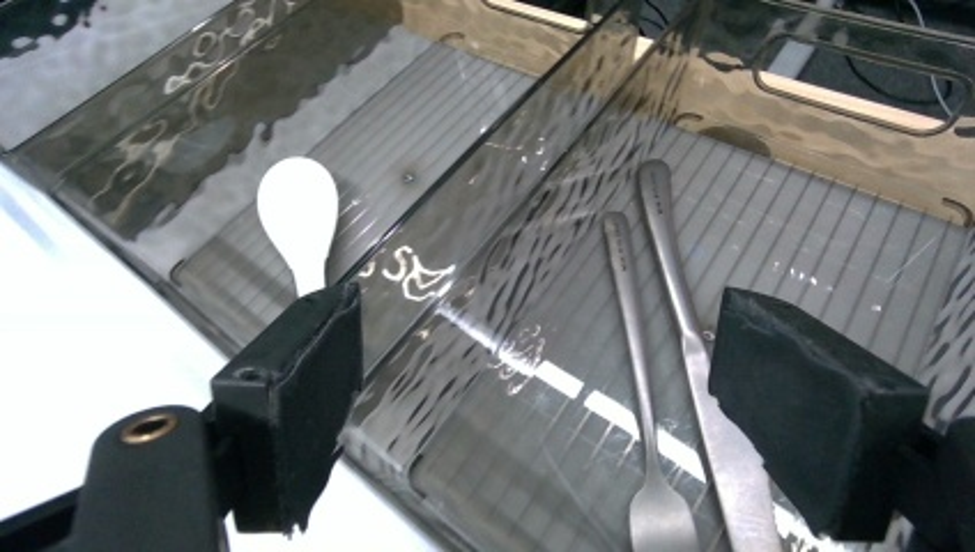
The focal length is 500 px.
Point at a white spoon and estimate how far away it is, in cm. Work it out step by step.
Position in the image: (297, 208)
Opposite edges: (267, 235), (337, 212)
Size in the image = √((337 − 267)² + (235 − 212)²) = 74 px
Real size ≈ 3.9 cm
Depth = focal length × real size / size in the image = 500 × 3.9 / 74 = 26.4 cm
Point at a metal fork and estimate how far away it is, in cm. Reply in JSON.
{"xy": [635, 346], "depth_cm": 21.9}
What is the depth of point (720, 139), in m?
0.28
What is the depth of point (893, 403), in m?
0.06
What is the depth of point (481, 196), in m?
0.22
